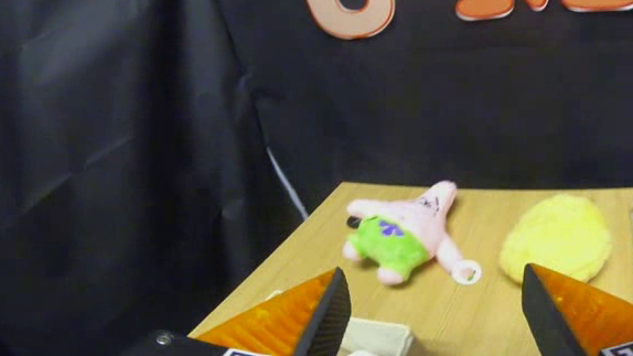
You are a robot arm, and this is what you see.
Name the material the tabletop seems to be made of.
Light-coloured wood or wood laminate
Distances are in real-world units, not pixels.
Estimate the distance that separates the spot at (514, 317) and the spot at (557, 263).
about 0.116 m
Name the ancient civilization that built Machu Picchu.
Machu Picchu was built by the Inca civilization.
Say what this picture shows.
A gripper with orange-faced fingers reaches over a table holding a pink and green star-shaped plush toy, a fuzzy yellow object and a whitish container.
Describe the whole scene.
A light wooden-looking table stands in front of wrinkled black sheeting, with parts of orange shapes with pale edging visible at the top. On the table are a pink star-shaped plush toy with green shorts and a fluffy yellow object, with part of a whitish container nearer the camera. Two orange and black gripper fingers come in from the bottom of the view.
How far does the pink star-shaped plush toy at (410, 230) lie from the point of view of this shot?
about 0.561 m
how far is the pink star-shaped plush toy at (410, 230) from the spot at (377, 320) in real life
about 0.178 m
